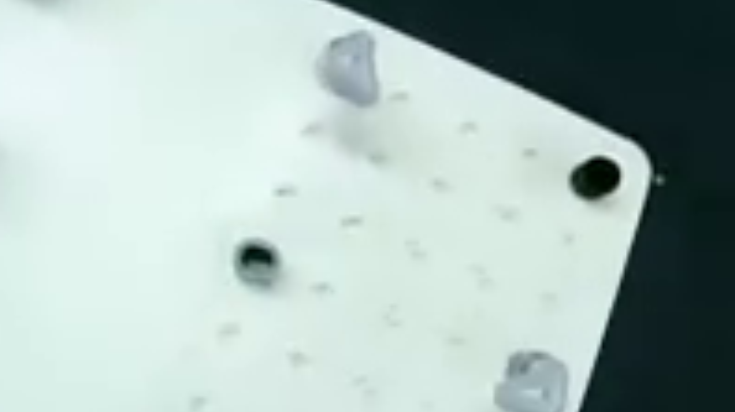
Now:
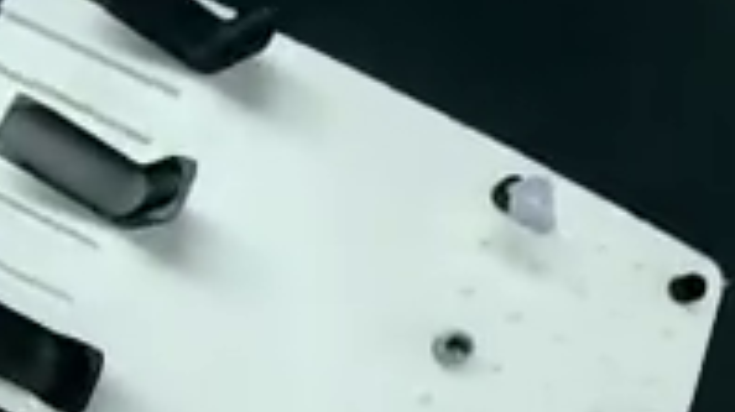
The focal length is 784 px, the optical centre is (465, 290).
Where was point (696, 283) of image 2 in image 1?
[605, 171]
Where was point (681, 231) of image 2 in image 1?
[587, 107]
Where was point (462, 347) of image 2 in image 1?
[264, 258]
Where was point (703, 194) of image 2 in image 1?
[627, 66]
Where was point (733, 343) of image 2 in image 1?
[663, 251]
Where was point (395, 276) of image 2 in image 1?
[190, 176]
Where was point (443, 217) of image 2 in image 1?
[261, 100]
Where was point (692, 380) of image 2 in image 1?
[605, 300]
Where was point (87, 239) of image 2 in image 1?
out of view
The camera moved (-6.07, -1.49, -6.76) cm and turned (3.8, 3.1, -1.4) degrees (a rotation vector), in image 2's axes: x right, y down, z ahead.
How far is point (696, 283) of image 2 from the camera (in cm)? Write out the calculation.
Same point in image 1: (605, 171)
Lens distortion: small
With the camera's turn undone = (605, 171) rotated by (-3.8, -3.1, 1.4) degrees = (563, 227)
Parallax in x = 563 - 696 = -133 px
Pixels from centre = 563 - 465 = 98 px
Depth = (focal length · move right - pixels from centre · move ahead) / parallax = (784 · (-6.07) - 98 · (-6.76)) / (-133) = (-4758.88 - (-662.48)) / (-133) = -4096.4 / (-133) = 30.8 cm
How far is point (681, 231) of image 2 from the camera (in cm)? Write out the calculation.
Same point in image 1: (587, 107)
Lens distortion: small
With the camera's turn undone = (587, 107) rotated by (-3.8, -3.1, 1.4) degrees = (546, 165)
Parallax in x = 546 - 681 = -135 px
Pixels from centre = 546 - 465 = 81 px
Depth = (focal length · move right - pixels from centre · move ahead) / parallax = (784 · (-6.07) - 81 · (-6.76)) / (-135) = (-4758.88 - (-547.56)) / (-135) = -4211.32 / (-135) = 31.2 cm
